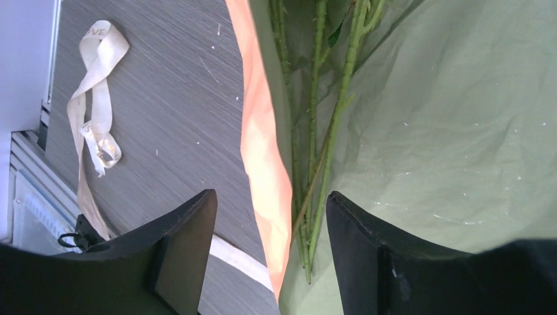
> Give the 3D distance separating the point at (x=342, y=37) and the point at (x=450, y=153). Use centimetres.
12
> Give the 3D distance separating the point at (x=263, y=141) and the point at (x=251, y=158). Use centimetres.
2
> Give the 3D distance separating the point at (x=416, y=118) and the point at (x=479, y=42). Use centimetres.
6
> Work out whether the point at (x=391, y=239) or the point at (x=342, y=37) is the more distant one.
point at (x=342, y=37)
> What is the distance between the camera and the point at (x=479, y=42) in centimetres?
19
